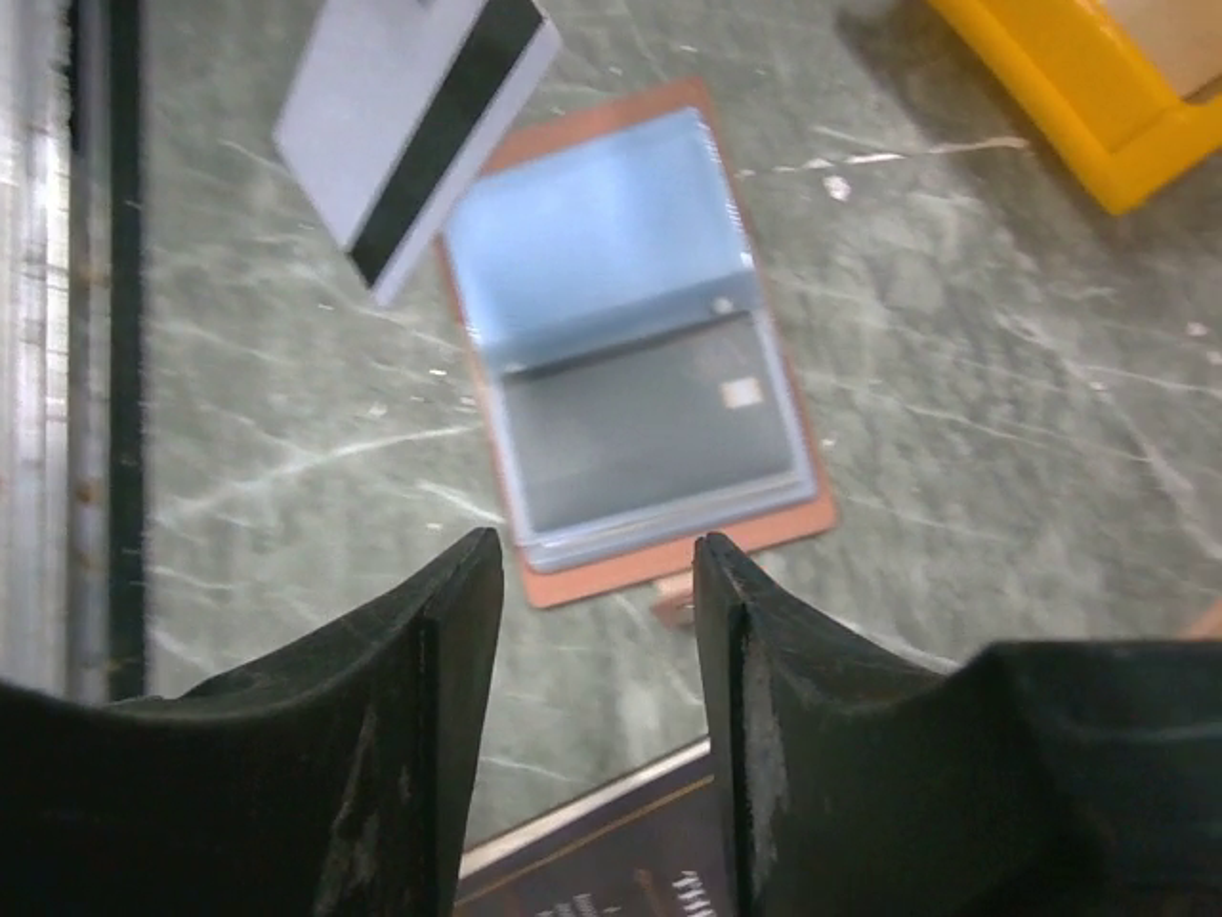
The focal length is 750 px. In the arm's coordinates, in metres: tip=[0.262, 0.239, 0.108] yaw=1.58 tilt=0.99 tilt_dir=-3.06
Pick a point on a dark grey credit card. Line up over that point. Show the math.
Dark grey credit card: at (650, 444)
Where the gripper would land: (648, 534)
Error right in the picture ≈ 0.000 m
Error up in the picture ≈ 0.028 m
Picture right, in the arm's axes = (cos(yaw), sin(yaw)) = (cos(1.58), sin(1.58)) = (-0.009, 1.000)
Picture up, in the arm's axes = (-sin(yaw), cos(yaw)) = (-1.000, -0.009)
Move = error right · picture right + error up · picture up = 0.000 · (-0.009, 1.000) + 0.028 · (-1.000, -0.009) = (-0.028, 0.000) m
Target = tip + move = (0.262, 0.239) + (-0.028, 0.000) = (0.234, 0.239) m
Distance to move = √((-0.028)² + 0.000²) = 0.028 m
Lined up before moving (within 0.02 m)? 0.028 ≥ 0.02, so no
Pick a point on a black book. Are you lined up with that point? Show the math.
Black book: at (592, 860)
Where the gripper would land: (648, 534)
Error right in the picture ≈ -0.017 m
Error up in the picture ≈ -0.099 m
Picture right, in the arm's axes = (cos(yaw), sin(yaw)) = (cos(1.58), sin(1.58)) = (-0.009, 1.000)
Picture up, in the arm's axes = (-sin(yaw), cos(yaw)) = (-1.000, -0.009)
Move = error right · picture right + error up · picture up = -0.017 · (-0.009, 1.000) + (-0.099) · (-1.000, -0.009) = (0.099, -0.016) m
Target = tip + move = (0.262, 0.239) + (0.099, -0.016) = (0.361, 0.223) m
Distance to move = √(0.099² + (-0.016)²) = 0.100 m
Lined up (within 0.02 m)? 0.100 ≥ 0.02, so no
